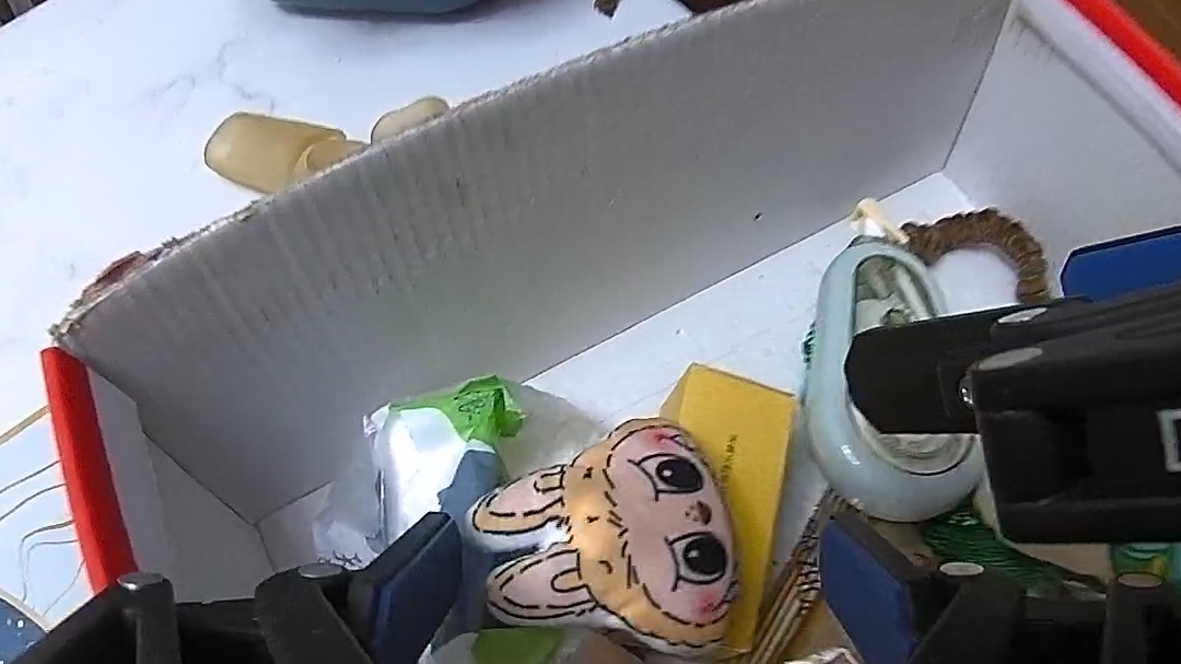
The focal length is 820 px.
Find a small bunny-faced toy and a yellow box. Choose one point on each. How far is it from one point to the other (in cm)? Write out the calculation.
Small bunny-faced toy: pixel (617, 538), depth ≈ 16.3 cm
Yellow box: pixel (738, 420), depth ≈ 20.9 cm
Difference in the image plane ≈ 3.5 cm
Depth difference = 20.9 − 16.3 = 4.6 cm
Total distance = √(difference in the image plane² + depth difference²) = √(3.5² + 4.6²) = 5.8 cm
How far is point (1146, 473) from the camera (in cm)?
6.9
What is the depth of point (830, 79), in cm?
21.9
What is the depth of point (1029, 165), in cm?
25.7
